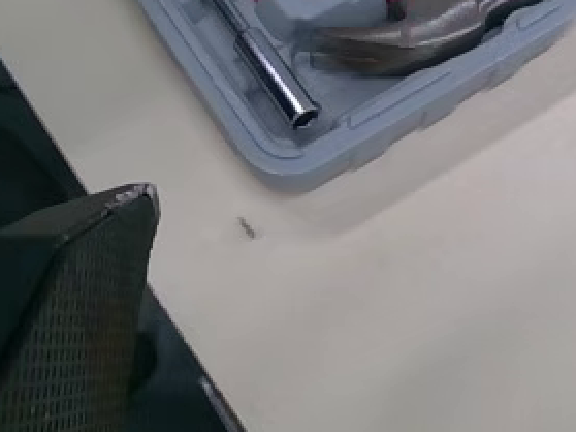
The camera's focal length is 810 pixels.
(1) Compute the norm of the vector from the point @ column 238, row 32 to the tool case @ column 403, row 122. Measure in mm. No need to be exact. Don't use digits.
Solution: sixty millimetres
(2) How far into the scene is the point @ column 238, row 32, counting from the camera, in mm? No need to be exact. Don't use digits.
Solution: two hundred fifty-two millimetres
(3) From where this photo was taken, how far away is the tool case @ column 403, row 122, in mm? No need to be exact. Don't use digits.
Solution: two hundred thirty-seven millimetres
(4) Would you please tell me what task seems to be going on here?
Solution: Possibly handling tools around a tray
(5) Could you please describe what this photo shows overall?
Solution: A pale surface with a small dark mark on it fills most of the view, and part of a blue-grey tray holding metal tools sits at the top. A dark gripper finger with a grid-like texture reaches in from the left. Beyond the edge of the surface, the lower left is dark.
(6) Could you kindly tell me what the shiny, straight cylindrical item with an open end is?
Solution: It looks like a metal socket or nut driver shaft.
